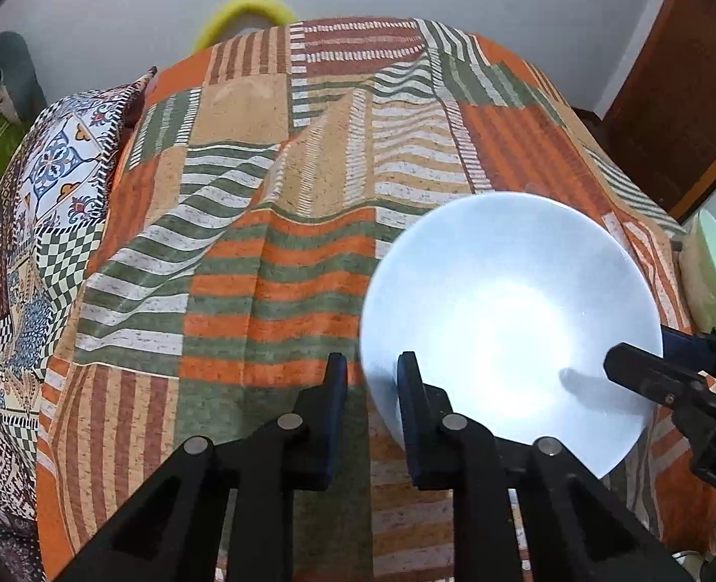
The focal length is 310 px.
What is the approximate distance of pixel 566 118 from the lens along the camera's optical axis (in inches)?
13.03

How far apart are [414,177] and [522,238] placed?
100mm

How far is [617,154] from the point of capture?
1363mm

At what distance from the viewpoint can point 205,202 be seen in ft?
0.755

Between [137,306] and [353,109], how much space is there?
259 mm

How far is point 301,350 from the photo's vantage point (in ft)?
0.502

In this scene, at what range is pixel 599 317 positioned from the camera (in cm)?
13.0

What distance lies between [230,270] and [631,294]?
0.718ft

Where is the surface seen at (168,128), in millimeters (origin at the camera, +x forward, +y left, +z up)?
(288, 231, 192)

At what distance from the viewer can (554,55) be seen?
1042mm

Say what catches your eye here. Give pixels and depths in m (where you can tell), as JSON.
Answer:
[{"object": "pale green bowl", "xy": [715, 270]}, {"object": "white bowl", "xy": [512, 331], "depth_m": 0.154}]

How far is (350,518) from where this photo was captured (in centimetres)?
11.2

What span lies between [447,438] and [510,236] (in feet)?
0.389

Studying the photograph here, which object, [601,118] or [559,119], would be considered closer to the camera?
[559,119]

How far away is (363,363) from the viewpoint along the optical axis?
0.114 metres

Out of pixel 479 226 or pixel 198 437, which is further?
pixel 479 226

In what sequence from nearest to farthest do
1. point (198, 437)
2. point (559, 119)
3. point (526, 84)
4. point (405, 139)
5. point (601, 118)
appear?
point (198, 437)
point (405, 139)
point (559, 119)
point (526, 84)
point (601, 118)

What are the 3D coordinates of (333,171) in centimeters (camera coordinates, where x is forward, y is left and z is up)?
(23.1, 2.0, 9.3)
